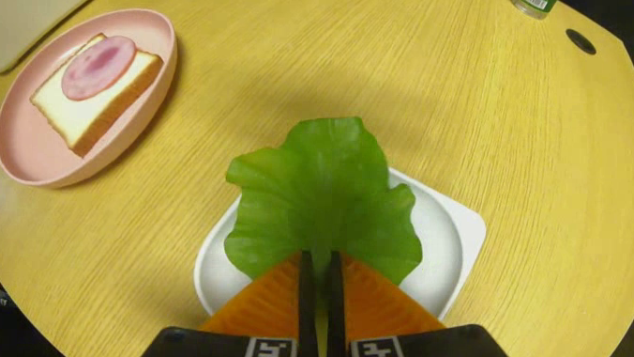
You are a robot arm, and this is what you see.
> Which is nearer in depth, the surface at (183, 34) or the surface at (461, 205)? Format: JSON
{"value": "surface at (461, 205)"}
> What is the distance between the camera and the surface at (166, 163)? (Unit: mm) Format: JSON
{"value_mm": 207}
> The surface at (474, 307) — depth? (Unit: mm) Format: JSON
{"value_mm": 168}
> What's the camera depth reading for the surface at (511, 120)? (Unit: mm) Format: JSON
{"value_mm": 224}
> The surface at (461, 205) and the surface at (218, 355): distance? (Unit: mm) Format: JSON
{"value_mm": 179}
